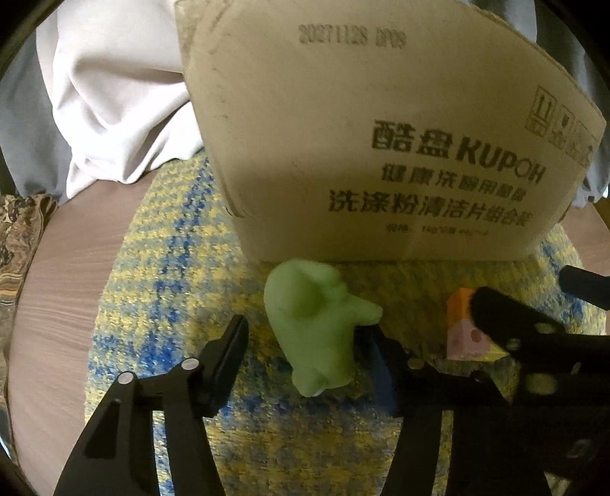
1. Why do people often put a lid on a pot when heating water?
A lid keeps the heat in, so the water boils faster.
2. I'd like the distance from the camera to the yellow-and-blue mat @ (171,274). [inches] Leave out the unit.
6.1
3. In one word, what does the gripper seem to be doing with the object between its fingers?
Grasping
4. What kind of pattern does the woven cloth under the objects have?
It has a checked pattern in yellow, blue and greyish tones.
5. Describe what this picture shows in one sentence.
Black gripper fingers are around a small green figure on a woven cloth, with a printed cardboard box behind it and a small colourful block to the right.
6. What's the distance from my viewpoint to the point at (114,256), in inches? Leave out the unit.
6.8
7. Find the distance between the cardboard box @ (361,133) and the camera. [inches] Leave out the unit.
2.9
